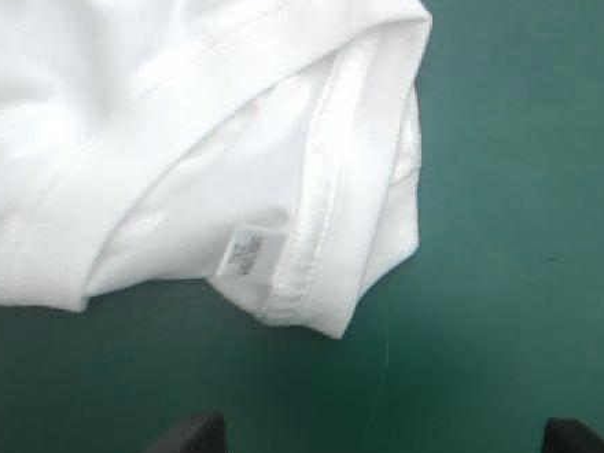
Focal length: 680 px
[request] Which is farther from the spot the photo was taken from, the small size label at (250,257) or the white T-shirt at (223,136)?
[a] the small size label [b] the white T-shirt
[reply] b
